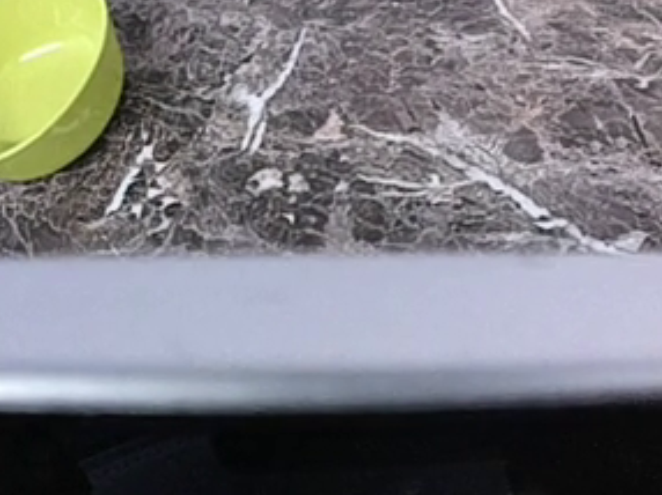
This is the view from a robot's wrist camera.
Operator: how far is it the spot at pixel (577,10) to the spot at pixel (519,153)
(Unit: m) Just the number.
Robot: 0.079
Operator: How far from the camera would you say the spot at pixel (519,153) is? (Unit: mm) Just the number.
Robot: 319
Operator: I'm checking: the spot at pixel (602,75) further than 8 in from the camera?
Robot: Yes
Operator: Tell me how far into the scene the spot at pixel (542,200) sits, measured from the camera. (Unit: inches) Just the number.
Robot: 12.2
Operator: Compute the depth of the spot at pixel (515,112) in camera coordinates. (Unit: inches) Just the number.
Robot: 12.9
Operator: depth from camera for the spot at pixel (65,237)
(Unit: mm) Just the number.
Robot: 367
